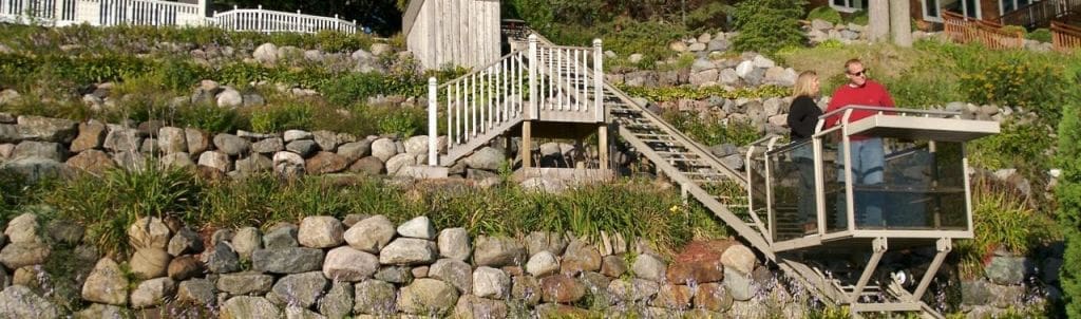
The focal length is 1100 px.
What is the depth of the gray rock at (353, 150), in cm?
1230.5
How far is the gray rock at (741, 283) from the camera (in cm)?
939.8
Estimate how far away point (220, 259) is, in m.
8.500
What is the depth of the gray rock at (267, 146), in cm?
1229.7
